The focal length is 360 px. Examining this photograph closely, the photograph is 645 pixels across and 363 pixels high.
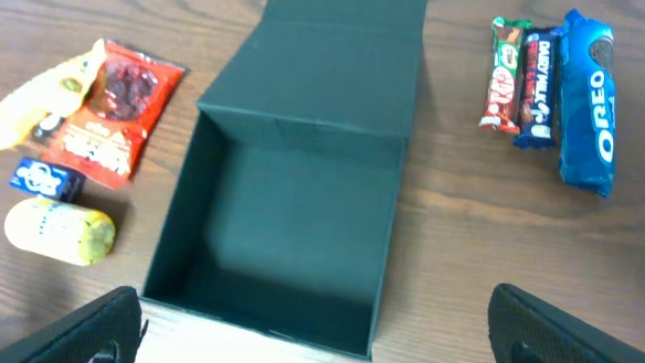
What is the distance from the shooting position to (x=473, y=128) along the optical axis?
38.5cm

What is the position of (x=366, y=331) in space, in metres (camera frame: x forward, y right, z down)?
(0.339, 0.041, 0.142)

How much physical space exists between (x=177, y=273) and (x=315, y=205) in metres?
0.15

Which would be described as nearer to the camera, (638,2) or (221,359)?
(221,359)

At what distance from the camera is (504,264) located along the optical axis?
1.127 feet

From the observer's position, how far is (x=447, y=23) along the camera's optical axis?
0.42m

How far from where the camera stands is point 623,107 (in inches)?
14.67

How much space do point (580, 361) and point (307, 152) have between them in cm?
33.5

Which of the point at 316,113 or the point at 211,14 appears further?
the point at 211,14

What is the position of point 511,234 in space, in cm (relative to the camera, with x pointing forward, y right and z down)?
(35.0, 18.2, 5.1)

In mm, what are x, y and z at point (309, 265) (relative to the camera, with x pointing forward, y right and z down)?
(362, -13, 85)

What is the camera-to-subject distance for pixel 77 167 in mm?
405

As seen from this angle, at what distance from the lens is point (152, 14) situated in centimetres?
48.0

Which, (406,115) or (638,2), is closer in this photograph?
(406,115)

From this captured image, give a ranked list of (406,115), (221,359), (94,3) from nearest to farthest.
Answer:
(406,115), (221,359), (94,3)

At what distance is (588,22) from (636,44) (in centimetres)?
8.0

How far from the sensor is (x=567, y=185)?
1.173 feet

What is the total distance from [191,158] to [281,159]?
0.10 meters

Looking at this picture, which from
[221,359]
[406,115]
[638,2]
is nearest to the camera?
[406,115]

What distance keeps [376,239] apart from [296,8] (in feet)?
1.01

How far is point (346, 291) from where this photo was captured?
13.83 inches

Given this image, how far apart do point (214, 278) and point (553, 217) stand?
342 mm

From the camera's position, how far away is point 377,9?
44.0 cm
